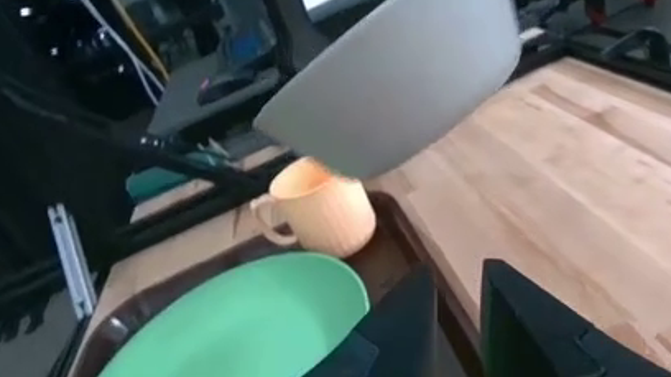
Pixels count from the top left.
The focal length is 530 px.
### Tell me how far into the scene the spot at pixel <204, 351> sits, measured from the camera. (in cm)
It's 51.0 cm away.

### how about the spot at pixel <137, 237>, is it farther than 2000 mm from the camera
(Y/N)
N

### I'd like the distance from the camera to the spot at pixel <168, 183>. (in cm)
Roughly 93.5 cm.

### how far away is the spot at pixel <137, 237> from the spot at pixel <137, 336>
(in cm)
~30.5 cm

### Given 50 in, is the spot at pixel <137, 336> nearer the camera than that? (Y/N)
Y

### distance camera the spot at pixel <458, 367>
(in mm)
Depth: 377 mm.

